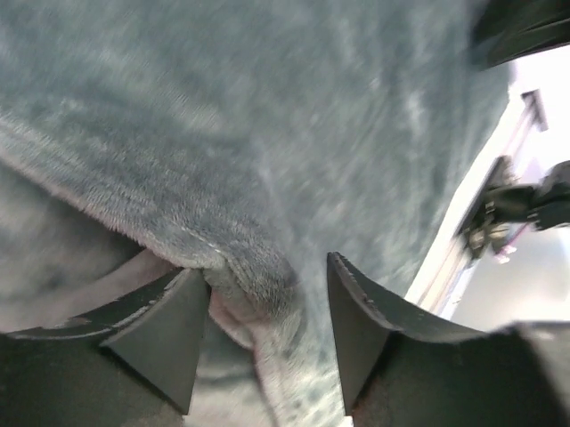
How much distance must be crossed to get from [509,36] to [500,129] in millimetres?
338

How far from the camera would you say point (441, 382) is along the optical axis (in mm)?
48

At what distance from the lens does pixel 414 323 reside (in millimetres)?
74

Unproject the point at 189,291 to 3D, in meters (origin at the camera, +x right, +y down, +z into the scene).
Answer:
(-0.030, 0.024, 0.108)

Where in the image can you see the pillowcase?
(249,275)

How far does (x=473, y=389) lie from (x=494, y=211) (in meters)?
0.599

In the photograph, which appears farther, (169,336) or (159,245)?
(159,245)

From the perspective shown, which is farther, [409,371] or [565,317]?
[565,317]

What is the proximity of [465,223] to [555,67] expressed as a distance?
15.50 inches

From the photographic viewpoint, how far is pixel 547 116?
0.710 metres

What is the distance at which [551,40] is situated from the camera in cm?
31.6

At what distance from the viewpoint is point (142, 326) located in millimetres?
73

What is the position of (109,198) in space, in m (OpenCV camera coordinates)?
(-0.062, -0.006, 0.123)

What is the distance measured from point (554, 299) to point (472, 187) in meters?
0.470

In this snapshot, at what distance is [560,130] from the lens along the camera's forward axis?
0.712 metres

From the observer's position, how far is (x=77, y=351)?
5.0 cm

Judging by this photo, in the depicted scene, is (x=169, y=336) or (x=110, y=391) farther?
(x=169, y=336)

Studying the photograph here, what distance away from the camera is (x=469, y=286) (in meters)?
0.541
